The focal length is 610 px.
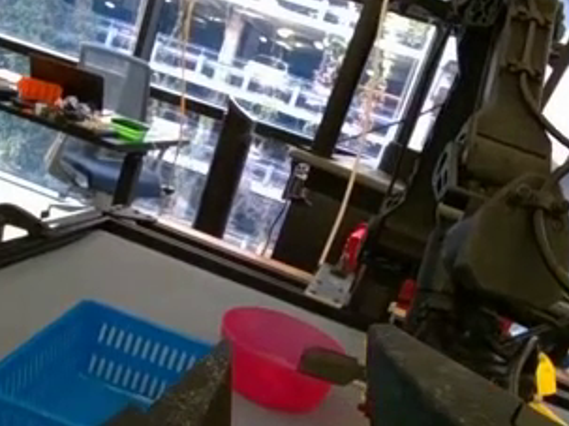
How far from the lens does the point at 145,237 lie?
2.605 feet

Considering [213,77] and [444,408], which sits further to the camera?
[213,77]

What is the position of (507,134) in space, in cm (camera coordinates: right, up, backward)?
(16.0, 5.6, -45.9)

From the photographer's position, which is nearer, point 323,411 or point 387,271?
point 323,411

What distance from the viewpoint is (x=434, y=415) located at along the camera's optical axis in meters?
0.076

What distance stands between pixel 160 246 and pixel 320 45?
247.0cm

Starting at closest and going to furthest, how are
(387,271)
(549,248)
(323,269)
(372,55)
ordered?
(549,248) → (387,271) → (323,269) → (372,55)

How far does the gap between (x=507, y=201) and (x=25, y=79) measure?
7.338 feet

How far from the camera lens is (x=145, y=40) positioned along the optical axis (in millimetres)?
3165

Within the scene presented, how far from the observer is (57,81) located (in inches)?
91.75

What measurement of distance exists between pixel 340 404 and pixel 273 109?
8.793ft

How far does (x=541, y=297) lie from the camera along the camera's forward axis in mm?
343

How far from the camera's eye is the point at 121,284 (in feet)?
2.088

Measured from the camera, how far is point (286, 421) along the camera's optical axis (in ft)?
1.584

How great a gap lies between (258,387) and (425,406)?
43.2 centimetres

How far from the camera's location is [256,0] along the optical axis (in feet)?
10.137

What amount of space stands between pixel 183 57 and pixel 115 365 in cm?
289.6

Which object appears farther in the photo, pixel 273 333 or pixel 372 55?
pixel 372 55

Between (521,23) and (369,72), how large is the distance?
0.772m

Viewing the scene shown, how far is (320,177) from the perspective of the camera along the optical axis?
1226mm

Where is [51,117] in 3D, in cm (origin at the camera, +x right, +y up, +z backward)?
(-78.3, 32.1, -199.8)

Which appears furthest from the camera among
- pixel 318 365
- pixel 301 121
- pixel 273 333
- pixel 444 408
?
pixel 301 121

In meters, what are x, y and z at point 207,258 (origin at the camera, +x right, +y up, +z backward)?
(-0.101, -0.059, -0.784)
